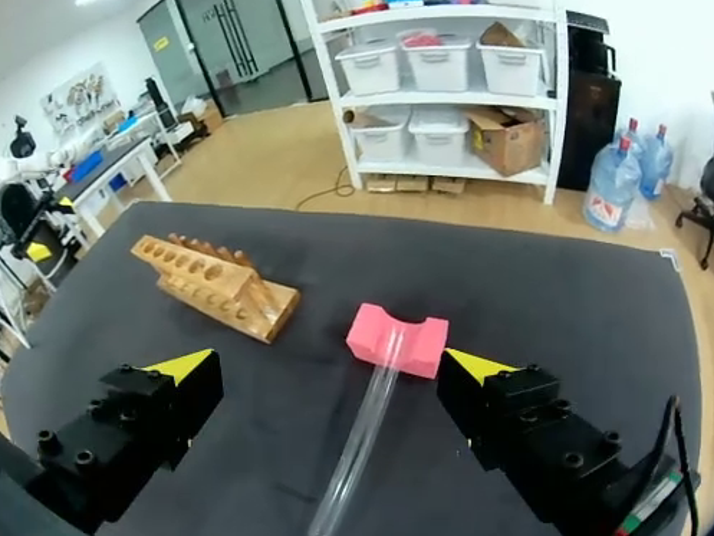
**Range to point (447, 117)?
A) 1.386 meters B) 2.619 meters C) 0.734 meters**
A

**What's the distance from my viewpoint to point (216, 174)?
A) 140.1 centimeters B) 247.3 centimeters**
B

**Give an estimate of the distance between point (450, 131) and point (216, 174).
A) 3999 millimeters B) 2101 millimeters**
B

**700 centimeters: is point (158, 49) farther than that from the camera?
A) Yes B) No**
B

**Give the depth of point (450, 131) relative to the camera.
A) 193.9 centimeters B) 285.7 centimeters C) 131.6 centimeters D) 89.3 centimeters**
C

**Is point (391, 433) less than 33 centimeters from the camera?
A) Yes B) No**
A

